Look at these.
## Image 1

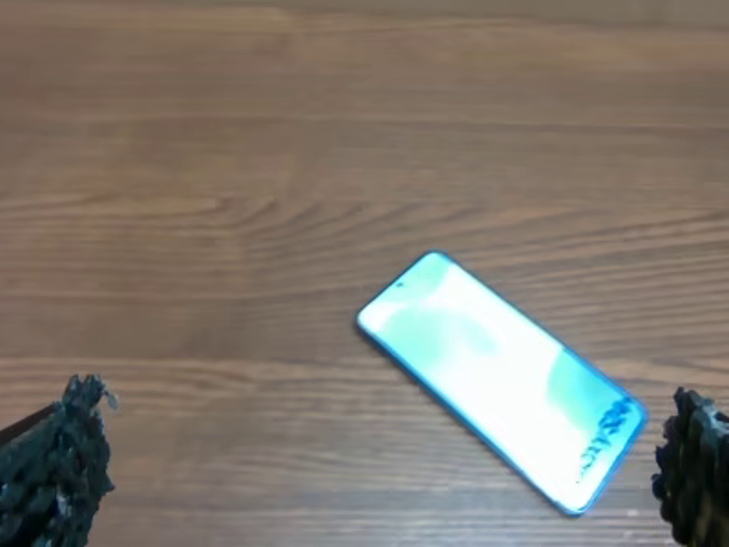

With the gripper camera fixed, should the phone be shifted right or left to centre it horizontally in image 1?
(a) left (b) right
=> a
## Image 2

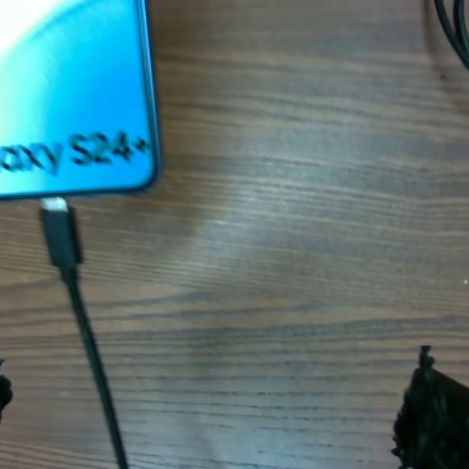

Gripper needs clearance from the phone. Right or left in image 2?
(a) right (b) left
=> a
